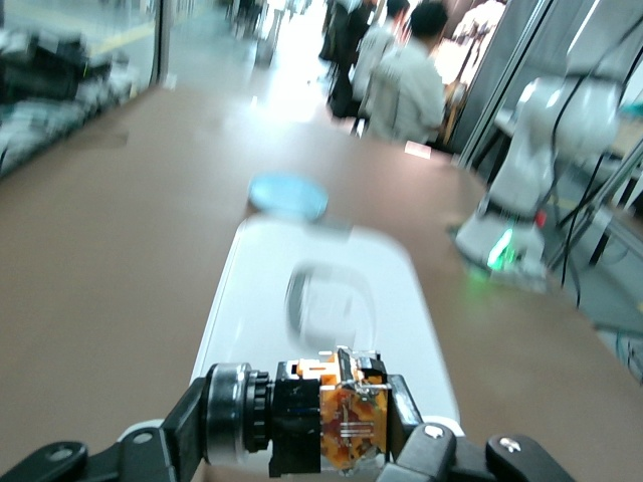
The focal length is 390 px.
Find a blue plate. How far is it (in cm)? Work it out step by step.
Position in the image: (277, 193)
Edge pixels: (249, 187), (327, 203)
Apparent size = sqrt((327 - 249)^2 + (203 - 187)^2) = 80 px
True size ≈ 18.3 cm
Distance = focal length * true size / apparent size = 390 * 18.3 / 80 = 89.2 cm
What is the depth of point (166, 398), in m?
0.454
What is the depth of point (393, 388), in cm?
14.1
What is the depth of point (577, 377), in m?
0.686
